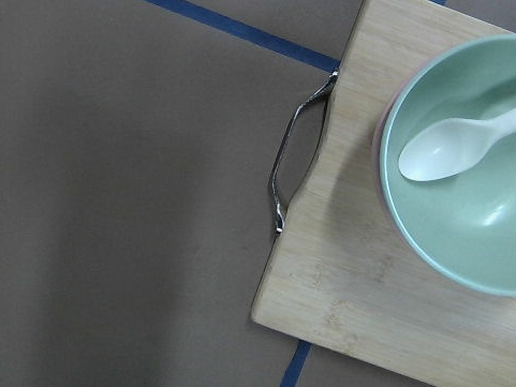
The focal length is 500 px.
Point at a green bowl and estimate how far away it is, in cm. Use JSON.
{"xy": [507, 227], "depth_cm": 29.8}
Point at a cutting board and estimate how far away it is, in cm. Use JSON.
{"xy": [345, 286], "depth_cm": 32.8}
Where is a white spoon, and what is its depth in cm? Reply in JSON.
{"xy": [451, 146], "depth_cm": 29.3}
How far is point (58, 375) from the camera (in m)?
0.33
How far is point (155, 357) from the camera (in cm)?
33.4
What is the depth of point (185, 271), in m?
0.33
